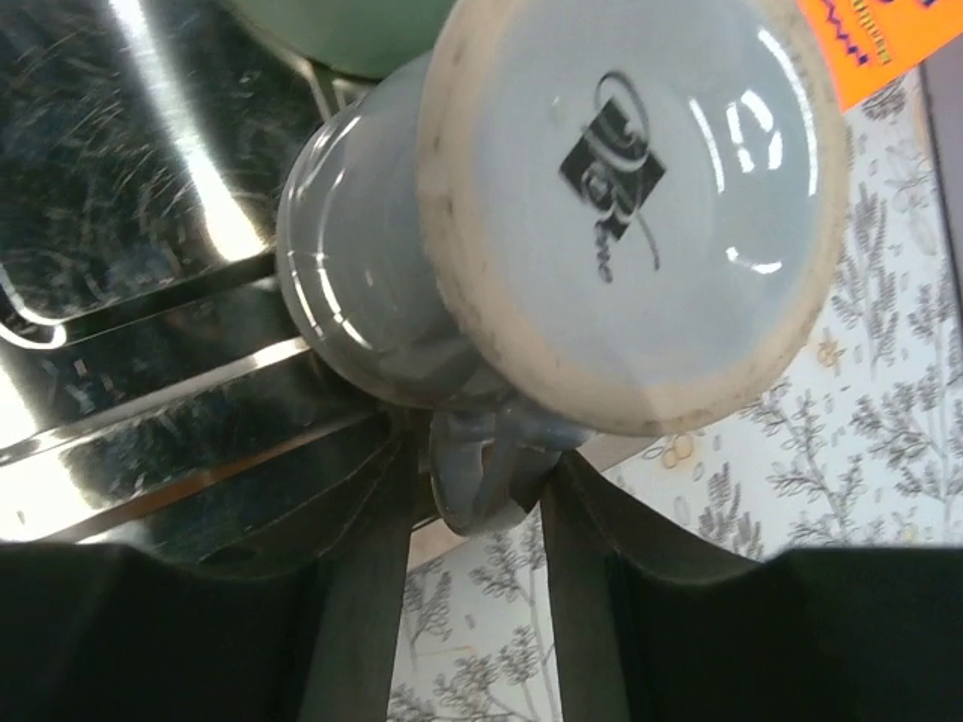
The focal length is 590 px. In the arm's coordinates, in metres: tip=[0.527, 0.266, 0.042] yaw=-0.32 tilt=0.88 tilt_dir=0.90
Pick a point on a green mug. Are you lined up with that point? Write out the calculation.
Green mug: at (366, 38)
Spot straight below the gripper: (448, 429)
Offset right in the picture ~ -0.026 m
Offset up in the picture ~ 0.099 m
Picture right, in the arm's axes = (cos(yaw), sin(yaw)) = (cos(-0.32), sin(-0.32)) = (0.949, -0.315)
Picture up, in the arm's axes = (-sin(yaw), cos(yaw)) = (0.315, 0.949)
Move = offset right * picture right + offset up * picture up = -0.026 * (0.949, -0.315) + 0.099 * (0.315, 0.949) = (0.007, 0.102) m
Target = tip + move = (0.527, 0.266) + (0.007, 0.102) = (0.534, 0.368) m
Length of the move = sqrt(0.007**2 + 0.102**2) = 0.102 m
Lined up (within 0.02 m)? 0.102 >= 0.02, so no
